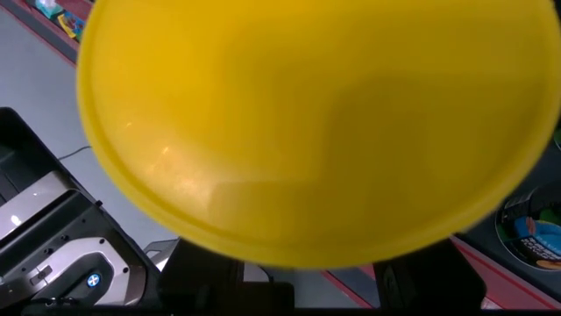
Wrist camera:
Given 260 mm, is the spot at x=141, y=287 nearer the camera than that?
No
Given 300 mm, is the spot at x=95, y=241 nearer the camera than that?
No
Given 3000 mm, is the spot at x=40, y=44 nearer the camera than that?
Yes
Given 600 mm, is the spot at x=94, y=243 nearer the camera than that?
Yes
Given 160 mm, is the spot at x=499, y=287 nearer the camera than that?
No
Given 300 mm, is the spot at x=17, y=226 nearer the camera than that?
No
